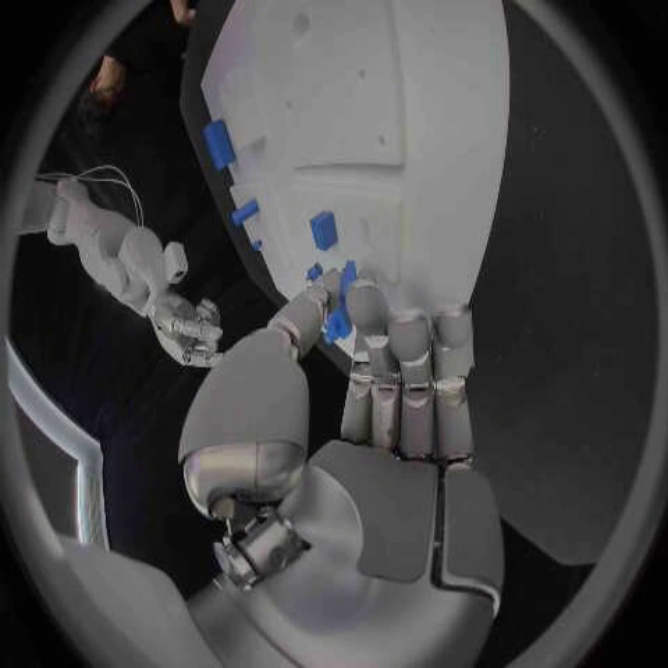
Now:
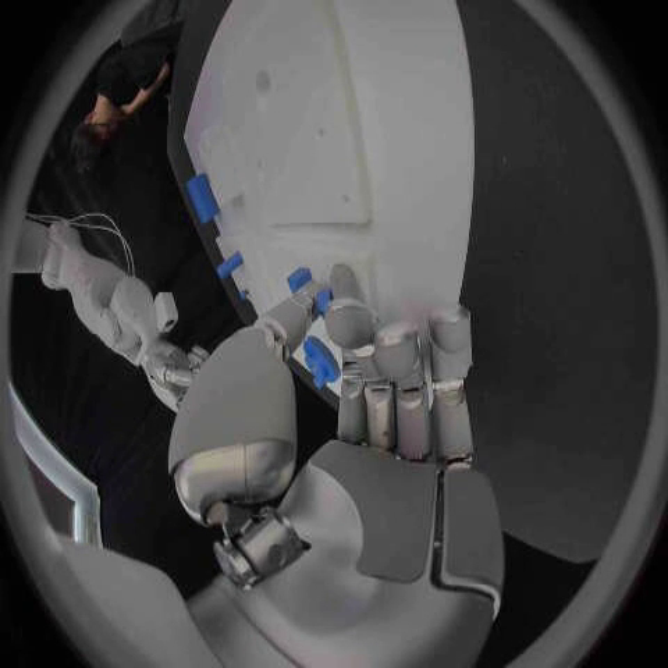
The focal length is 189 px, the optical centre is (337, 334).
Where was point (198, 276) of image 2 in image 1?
[209, 229]
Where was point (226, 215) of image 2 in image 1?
[244, 160]
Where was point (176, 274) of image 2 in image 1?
[188, 224]
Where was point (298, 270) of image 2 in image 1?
[321, 214]
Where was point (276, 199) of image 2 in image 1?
[302, 140]
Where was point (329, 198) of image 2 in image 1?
[362, 139]
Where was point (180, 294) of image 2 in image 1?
[190, 247]
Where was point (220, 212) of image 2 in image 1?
[236, 159]
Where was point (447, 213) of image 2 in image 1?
[484, 170]
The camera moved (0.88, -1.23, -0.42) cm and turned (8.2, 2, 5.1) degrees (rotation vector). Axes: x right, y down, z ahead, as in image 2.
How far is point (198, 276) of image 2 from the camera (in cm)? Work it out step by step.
Same point in image 1: (209, 229)
Lens distortion: too large to triangulate
Depth by eye ≈ 79.6 cm
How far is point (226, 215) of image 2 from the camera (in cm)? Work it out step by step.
Same point in image 1: (244, 160)
Lens distortion: too large to triangulate
Depth by eye ≈ 23.4 cm
